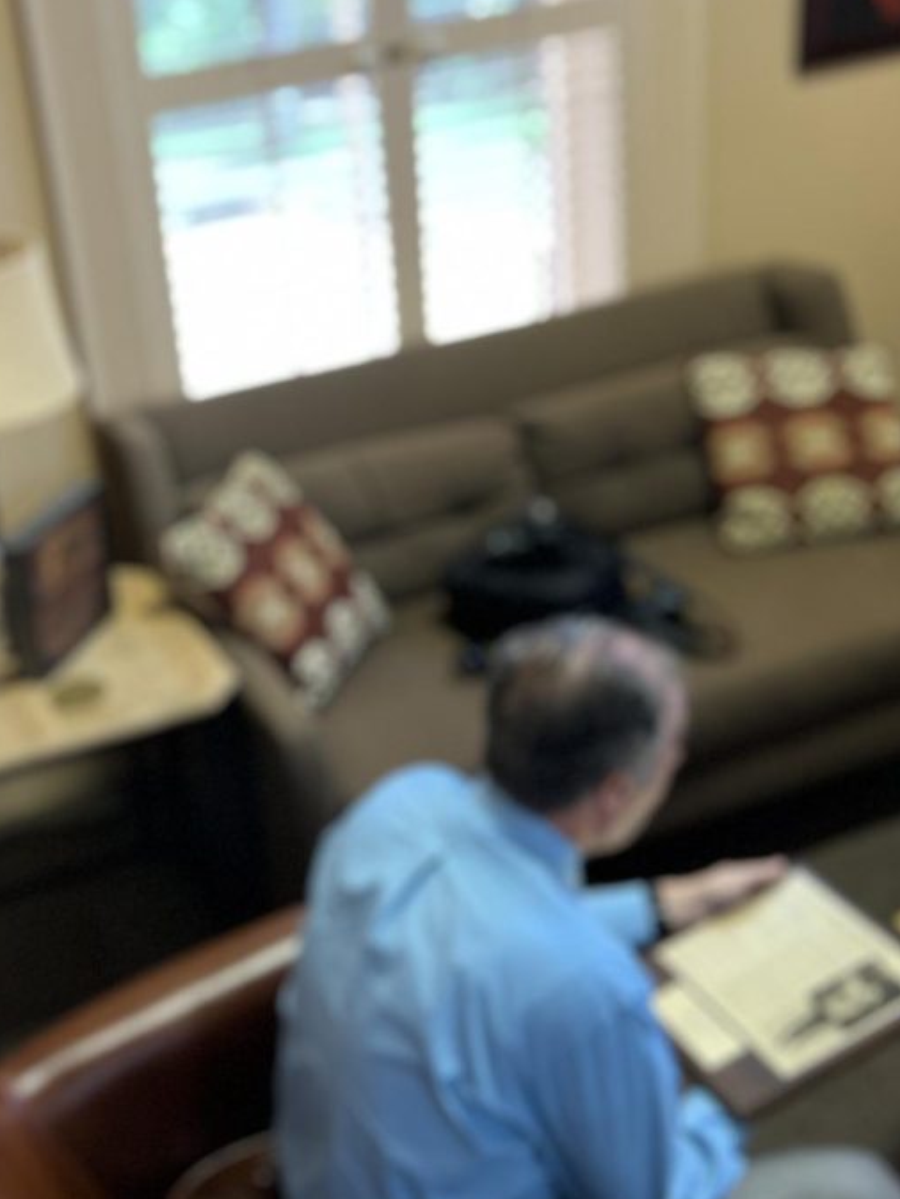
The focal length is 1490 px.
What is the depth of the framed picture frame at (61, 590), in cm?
253.1
